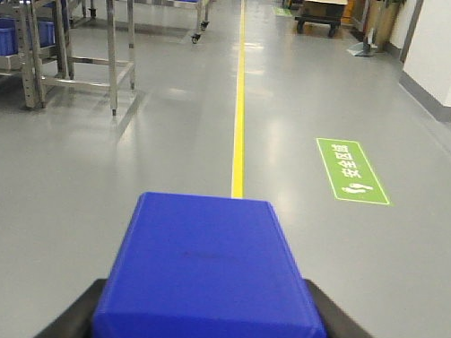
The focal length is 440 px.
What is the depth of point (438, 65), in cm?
335.2
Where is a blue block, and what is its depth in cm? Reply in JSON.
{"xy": [208, 327], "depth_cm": 8.6}
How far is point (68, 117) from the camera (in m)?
2.758
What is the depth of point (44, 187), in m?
2.021
